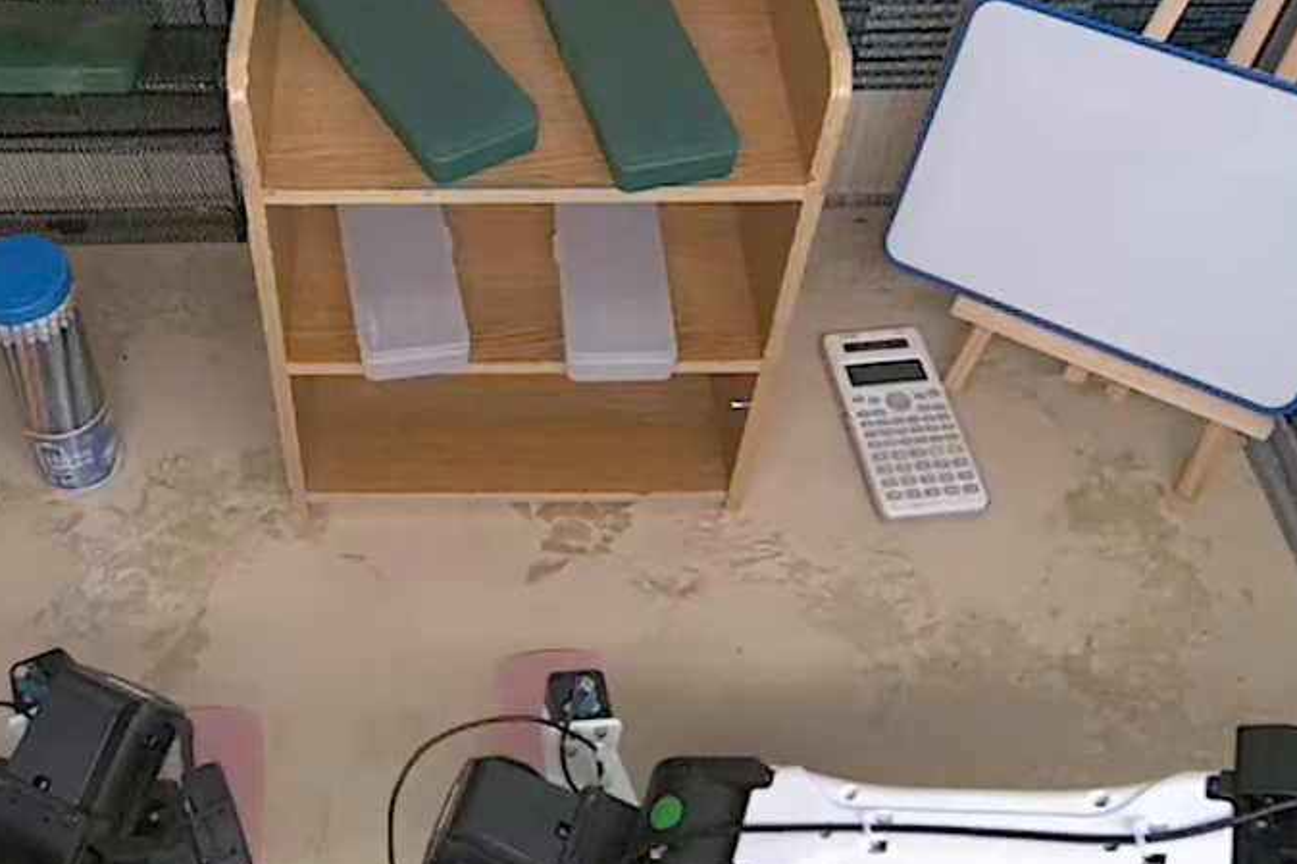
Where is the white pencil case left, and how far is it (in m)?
(406, 295), 0.933 m
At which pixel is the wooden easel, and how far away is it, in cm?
(982, 324), 106.5 cm
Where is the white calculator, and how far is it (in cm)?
(905, 430), 107.6 cm
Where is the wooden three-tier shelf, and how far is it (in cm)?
(557, 97), 85.8 cm
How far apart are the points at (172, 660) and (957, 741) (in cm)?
52.8
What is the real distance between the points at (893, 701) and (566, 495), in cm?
25.8
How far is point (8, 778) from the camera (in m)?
0.624
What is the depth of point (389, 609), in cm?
101.4
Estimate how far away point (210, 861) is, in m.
0.747
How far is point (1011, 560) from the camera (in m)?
1.030
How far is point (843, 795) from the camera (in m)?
0.563
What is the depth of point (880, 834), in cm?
54.1
